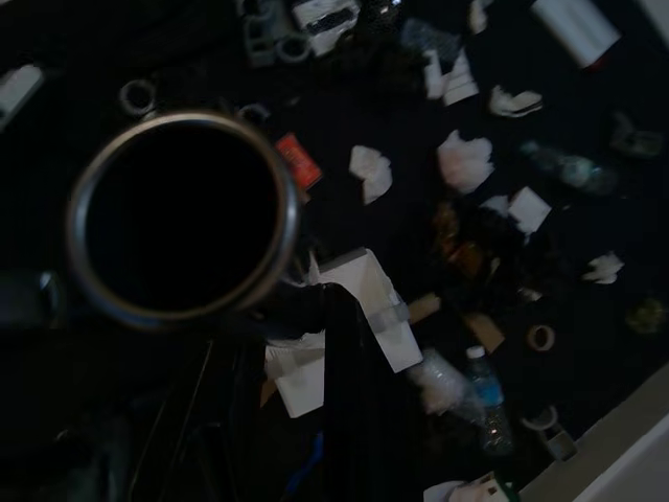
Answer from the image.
[request] How far away does the point at (539,333) sit from the point where this was shot in cm?
[reply] 67.5
[request] I want the one farther from the camera, the point at (29,54) or the point at (210,481).
[reply] point at (29,54)
[request] Let me know the depth of the point at (636,302). (Unit: cm)
[reply] 70.6
[request] Give me the range from the camera to the point at (613,36). (Unit: cm)
[reply] 74.4
[request] If you measured straight from the point at (613,36) to the point at (210,481) with a ruler, what would you get in cm?
[reply] 94.2
